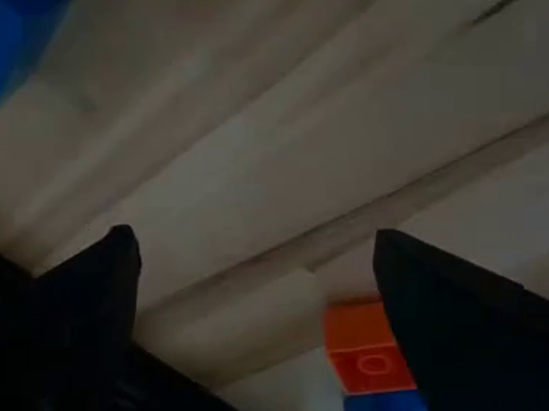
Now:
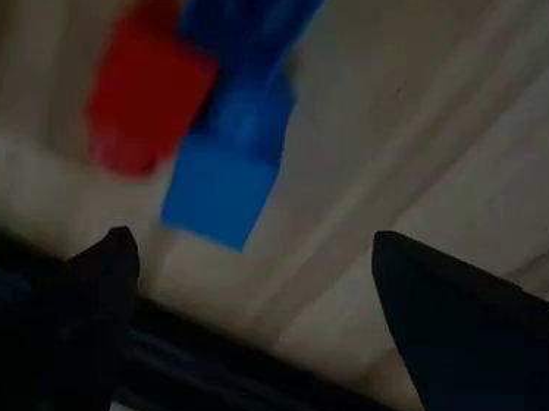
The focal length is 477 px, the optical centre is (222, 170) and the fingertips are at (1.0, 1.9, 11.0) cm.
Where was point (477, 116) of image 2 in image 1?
[299, 37]
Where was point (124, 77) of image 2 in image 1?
out of view
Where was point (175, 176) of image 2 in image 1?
out of view
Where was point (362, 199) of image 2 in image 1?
[163, 106]
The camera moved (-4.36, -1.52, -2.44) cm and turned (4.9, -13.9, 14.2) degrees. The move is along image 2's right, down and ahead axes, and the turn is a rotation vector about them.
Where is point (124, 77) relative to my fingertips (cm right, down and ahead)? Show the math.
Match in image 1: out of view, so can't triangulate
Depth by eye ≈ 13.5 cm
Right of the camera = (x - centre x) * depth / focal length = (124 - 222) * 13.5 / 477 = -2.8 cm
Down from the camera = (y - centre y) * depth / focal length = (77 - 170) * 13.5 / 477 = -2.6 cm
From the fingertips = (right, down, depth) - fingertips = (-2.8, -2.6, 13.5) - (1.0, 1.9, 11.0) = (-3.8, -4.5, 2.5) cm
Between the fingers? no
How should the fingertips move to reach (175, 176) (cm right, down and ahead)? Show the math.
Match in image 1: out of view, so can't triangulate
Depth by eye ≈ 15.2 cm
Right of the camera = (x - centre x) * depth / focal length = (175 - 222) * 15.2 / 477 = -1.5 cm
Down from the camera = (y - centre y) * depth / focal length = (176 - 170) * 15.2 / 477 = 0.2 cm
From the fingertips = (right, down, depth) - fingertips = (-1.5, 0.2, 15.2) - (1.0, 1.9, 11.0) = (-2.5, -1.7, 4.2) cm
Between the fingers? no
